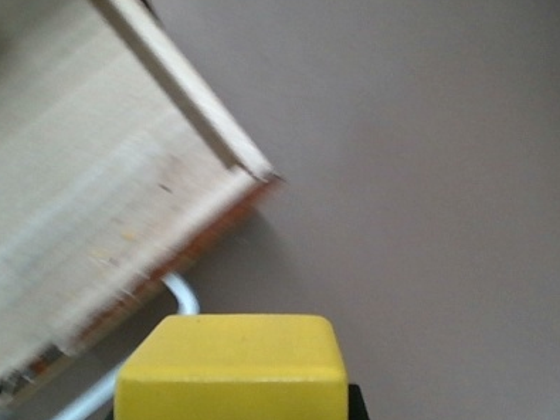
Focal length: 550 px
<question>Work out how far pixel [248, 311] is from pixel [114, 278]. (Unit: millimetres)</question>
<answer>152 mm</answer>
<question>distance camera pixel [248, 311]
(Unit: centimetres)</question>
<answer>Somewhere near 45.9 cm.</answer>
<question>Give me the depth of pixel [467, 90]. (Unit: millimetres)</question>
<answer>It's about 464 mm away.</answer>
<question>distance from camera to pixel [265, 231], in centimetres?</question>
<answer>45.8 cm, roughly.</answer>
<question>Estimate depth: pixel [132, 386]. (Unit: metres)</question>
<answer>0.115 m or so.</answer>
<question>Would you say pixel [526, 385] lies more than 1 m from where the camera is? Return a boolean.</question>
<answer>false</answer>
